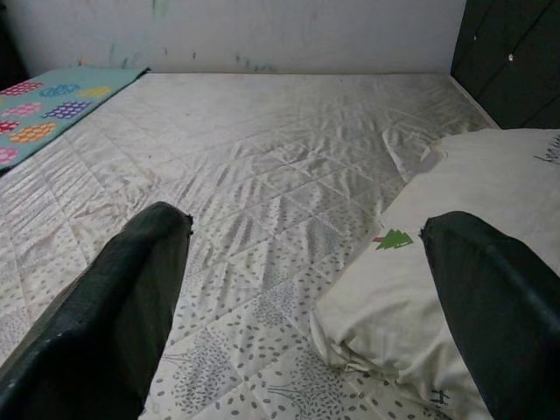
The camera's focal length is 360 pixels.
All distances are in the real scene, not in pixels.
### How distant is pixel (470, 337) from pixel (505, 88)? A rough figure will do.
About 107 centimeters.

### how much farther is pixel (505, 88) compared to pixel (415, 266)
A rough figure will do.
Approximately 53 centimeters.

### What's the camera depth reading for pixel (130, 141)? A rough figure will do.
Looks like 97 centimeters.

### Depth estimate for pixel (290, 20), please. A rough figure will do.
Around 132 centimeters.

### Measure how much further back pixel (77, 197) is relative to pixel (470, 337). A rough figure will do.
Pixel (77, 197) is farther by 69 centimeters.

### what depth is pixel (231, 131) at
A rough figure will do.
Roughly 100 centimeters.

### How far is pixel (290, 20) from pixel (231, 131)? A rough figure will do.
60 centimeters

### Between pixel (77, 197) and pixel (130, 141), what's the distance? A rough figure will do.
My estimate is 26 centimeters.

